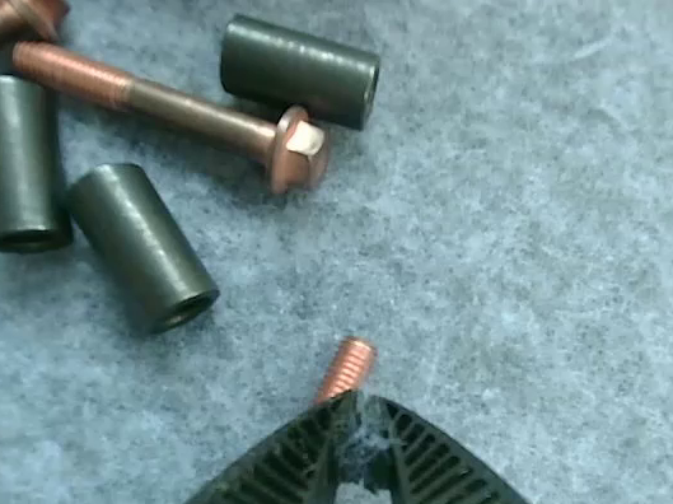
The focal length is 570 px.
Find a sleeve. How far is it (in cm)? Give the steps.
Pixel: (141, 245)
Edges: (91, 170), (186, 321)
Size in the image = sqrt((186 - 91)^2 + (321 - 170)^2) = 178 px
True size ≈ 3.7 cm
Depth = focal length * true size / size in the image = 570 * 3.7 / 178 = 11.8 cm
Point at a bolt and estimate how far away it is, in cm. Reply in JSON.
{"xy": [173, 106], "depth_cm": 12.9}
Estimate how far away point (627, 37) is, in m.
0.154
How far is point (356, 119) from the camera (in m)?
0.132
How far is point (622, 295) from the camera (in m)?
0.145
